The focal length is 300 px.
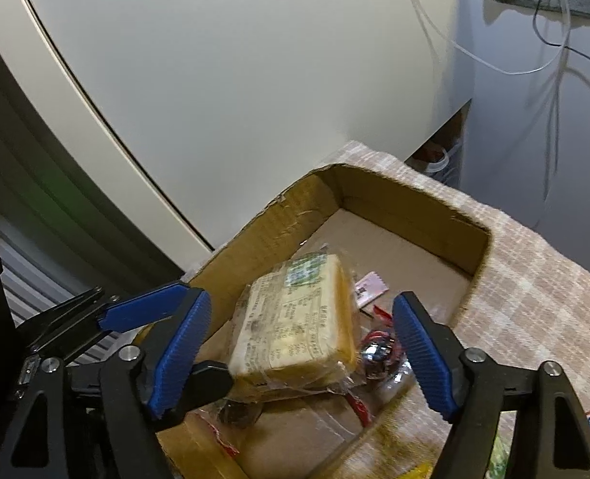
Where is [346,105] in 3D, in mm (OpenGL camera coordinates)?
(66, 171, -349)

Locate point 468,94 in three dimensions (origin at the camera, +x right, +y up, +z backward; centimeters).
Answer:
(38.1, 30.9, -51.3)

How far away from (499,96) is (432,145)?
0.209 m

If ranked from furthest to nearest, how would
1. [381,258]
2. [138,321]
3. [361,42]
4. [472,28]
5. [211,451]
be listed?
[472,28]
[361,42]
[381,258]
[211,451]
[138,321]

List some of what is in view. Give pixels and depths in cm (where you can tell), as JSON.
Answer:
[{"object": "pink checked cloth", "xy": [562, 296]}, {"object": "box", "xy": [399, 196], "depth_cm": 22.8}]

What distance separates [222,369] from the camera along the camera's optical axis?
0.098 meters

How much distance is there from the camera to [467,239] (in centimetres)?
19.2

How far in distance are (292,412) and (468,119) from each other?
0.709 m

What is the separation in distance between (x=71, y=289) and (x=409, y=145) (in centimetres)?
62.7

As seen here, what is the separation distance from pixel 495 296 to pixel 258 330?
7.35 inches

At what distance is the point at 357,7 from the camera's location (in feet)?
0.888

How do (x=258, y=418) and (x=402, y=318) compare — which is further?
(x=258, y=418)

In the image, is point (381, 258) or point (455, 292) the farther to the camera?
point (381, 258)

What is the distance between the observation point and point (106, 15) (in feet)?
0.485

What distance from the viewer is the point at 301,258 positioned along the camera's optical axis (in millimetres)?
239

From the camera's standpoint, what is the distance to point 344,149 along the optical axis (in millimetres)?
360

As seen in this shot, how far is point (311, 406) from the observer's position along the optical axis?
0.196m

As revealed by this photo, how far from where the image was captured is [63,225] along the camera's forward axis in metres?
0.330
